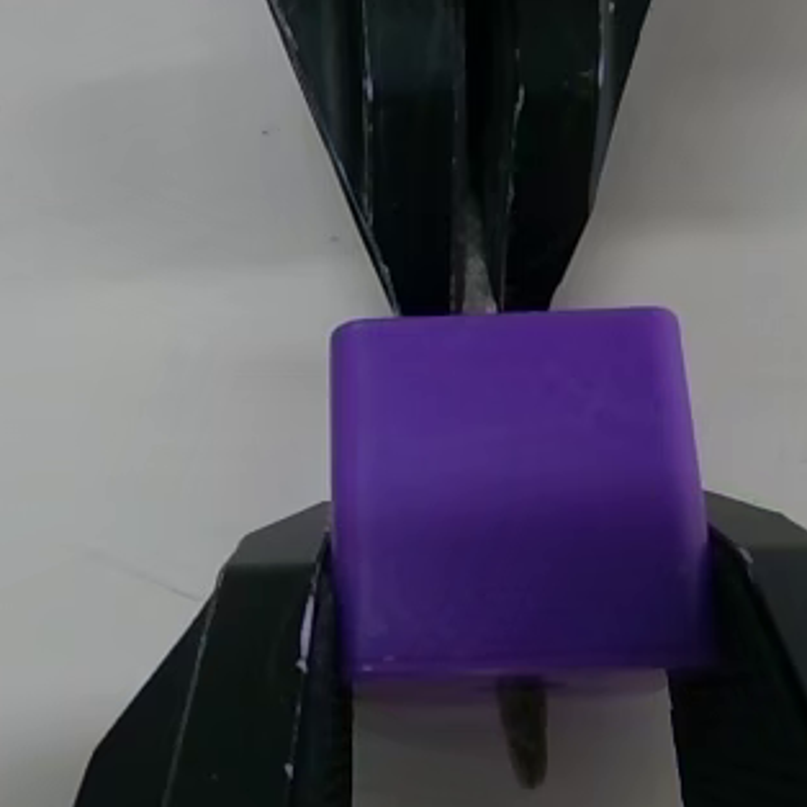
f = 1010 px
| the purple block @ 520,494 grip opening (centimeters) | 2.8 |
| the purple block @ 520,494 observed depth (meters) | 0.076 |
